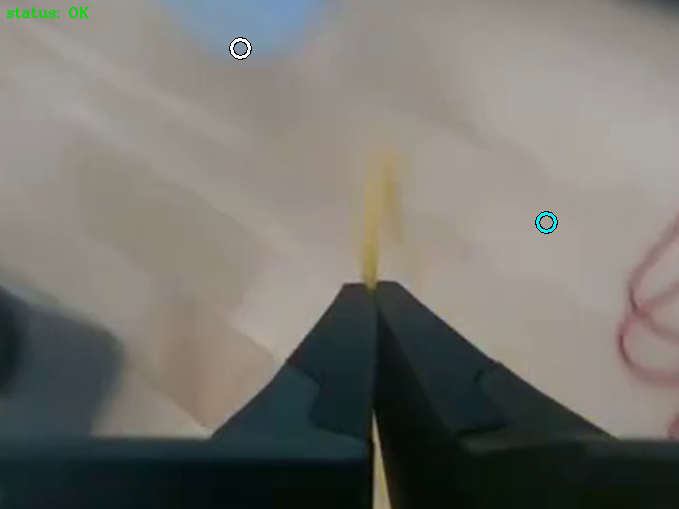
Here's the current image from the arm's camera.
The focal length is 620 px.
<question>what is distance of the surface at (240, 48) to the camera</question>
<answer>Estimated at 35.2cm.</answer>
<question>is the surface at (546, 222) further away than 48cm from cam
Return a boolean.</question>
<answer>false</answer>
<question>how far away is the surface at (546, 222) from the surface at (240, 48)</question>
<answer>It comes to 19.5cm.</answer>
